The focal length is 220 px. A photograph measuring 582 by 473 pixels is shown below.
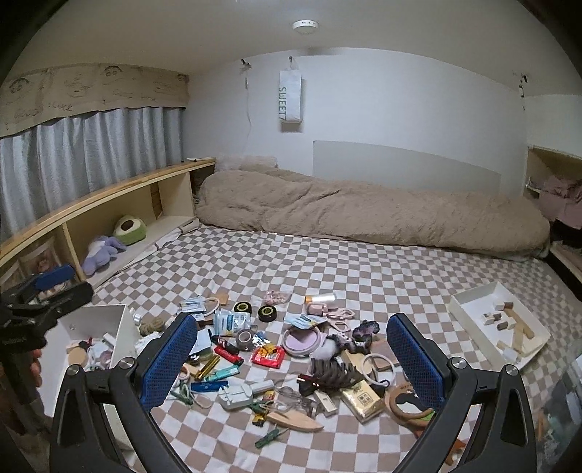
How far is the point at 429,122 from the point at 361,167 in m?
0.482

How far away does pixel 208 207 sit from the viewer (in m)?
1.055

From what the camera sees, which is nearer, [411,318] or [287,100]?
[411,318]

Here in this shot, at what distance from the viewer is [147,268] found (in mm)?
718

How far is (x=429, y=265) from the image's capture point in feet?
2.458

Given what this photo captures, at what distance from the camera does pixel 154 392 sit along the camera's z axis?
60mm

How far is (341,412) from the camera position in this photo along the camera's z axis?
1.071 feet

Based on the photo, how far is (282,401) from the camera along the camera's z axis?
0.355 meters

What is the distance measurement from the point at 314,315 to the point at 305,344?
0.332 feet

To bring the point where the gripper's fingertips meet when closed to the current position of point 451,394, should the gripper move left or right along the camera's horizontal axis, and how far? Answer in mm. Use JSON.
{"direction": "right", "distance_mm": 52}

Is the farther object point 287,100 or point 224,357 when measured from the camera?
point 287,100

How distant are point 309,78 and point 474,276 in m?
1.226

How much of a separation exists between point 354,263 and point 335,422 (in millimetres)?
567

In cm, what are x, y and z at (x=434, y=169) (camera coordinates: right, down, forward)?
(76.7, -43.9, 98.9)

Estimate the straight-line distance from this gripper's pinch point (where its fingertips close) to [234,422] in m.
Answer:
0.342

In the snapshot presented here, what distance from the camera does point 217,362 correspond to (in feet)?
1.437

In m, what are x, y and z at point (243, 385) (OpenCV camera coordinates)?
(-0.095, 0.259, 0.369)

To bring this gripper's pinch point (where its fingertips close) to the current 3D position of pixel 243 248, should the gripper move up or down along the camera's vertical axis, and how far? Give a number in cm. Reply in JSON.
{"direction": "up", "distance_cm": 4.6}

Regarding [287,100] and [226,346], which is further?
[287,100]

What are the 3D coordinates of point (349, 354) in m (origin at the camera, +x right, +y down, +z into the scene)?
(0.119, 0.216, 0.423)

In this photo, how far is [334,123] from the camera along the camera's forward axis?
1.039 m

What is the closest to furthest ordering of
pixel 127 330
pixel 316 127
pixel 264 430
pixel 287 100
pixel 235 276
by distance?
1. pixel 264 430
2. pixel 127 330
3. pixel 235 276
4. pixel 287 100
5. pixel 316 127

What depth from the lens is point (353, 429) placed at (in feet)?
0.955

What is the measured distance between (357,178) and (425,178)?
1.269 feet

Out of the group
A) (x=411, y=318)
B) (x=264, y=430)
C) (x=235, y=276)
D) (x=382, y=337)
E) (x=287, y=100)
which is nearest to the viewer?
(x=264, y=430)

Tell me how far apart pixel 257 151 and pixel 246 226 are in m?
0.505

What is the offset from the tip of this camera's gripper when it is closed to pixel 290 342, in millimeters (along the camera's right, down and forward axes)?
(-7, 173, 353)
